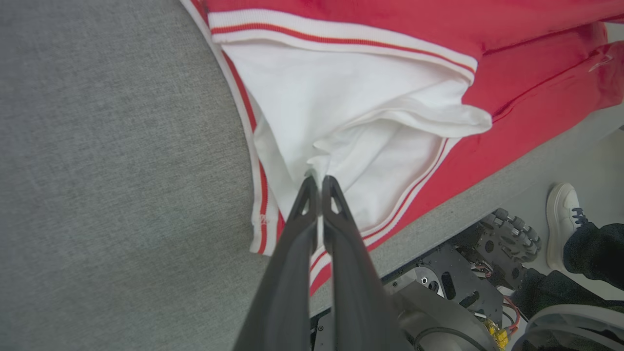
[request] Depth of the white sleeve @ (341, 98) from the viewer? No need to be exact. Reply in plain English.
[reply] From where the picture was taken, the white sleeve @ (341, 98) is about 14 cm away.
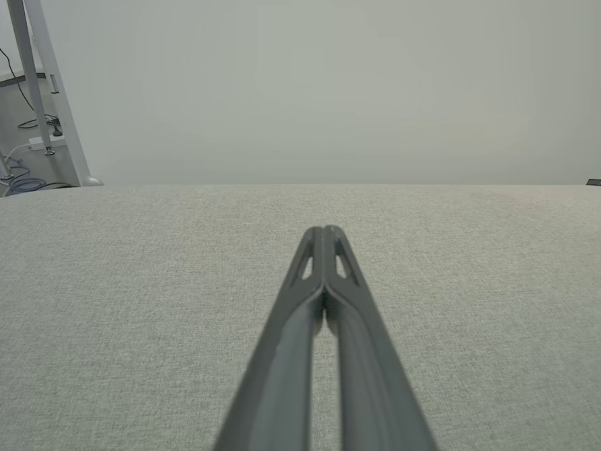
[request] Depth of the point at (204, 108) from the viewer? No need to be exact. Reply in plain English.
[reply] From where the picture was taken, the point at (204, 108) is about 65 cm away.
